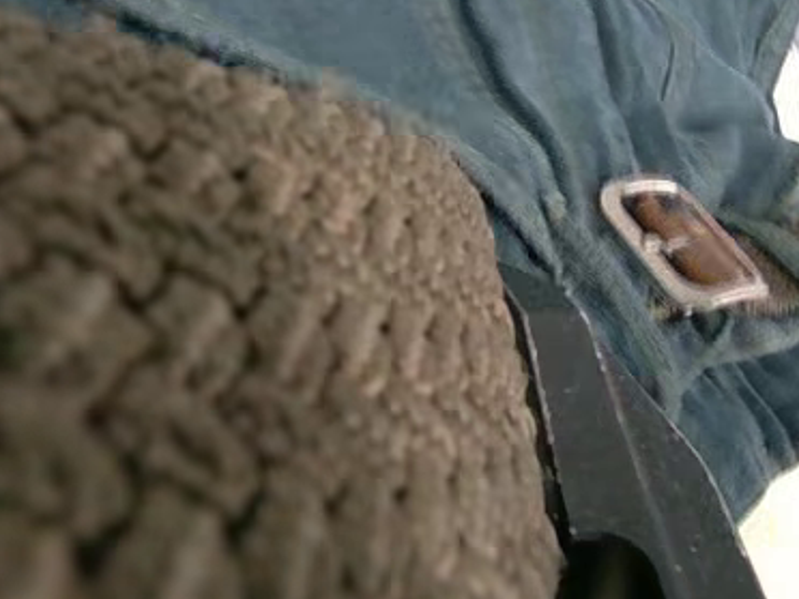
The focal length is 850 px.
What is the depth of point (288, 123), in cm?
6.1
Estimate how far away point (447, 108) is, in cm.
19.3
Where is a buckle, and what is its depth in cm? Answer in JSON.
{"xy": [694, 258], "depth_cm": 22.2}
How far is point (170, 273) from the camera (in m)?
0.050
